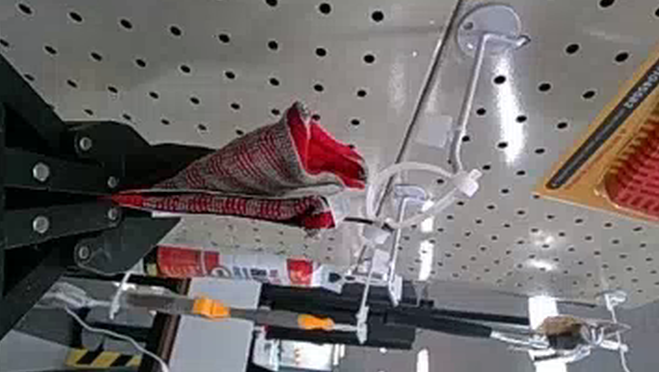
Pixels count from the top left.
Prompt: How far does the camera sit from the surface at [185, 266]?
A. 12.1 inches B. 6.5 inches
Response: A. 12.1 inches

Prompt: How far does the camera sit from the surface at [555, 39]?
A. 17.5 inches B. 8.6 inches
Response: B. 8.6 inches

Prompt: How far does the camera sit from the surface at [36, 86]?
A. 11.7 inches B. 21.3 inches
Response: A. 11.7 inches

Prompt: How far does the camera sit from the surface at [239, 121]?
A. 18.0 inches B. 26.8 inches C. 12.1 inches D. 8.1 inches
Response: C. 12.1 inches

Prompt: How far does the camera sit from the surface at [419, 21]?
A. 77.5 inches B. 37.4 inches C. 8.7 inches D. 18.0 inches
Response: C. 8.7 inches

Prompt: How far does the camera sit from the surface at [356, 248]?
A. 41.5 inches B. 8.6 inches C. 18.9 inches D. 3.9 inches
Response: C. 18.9 inches

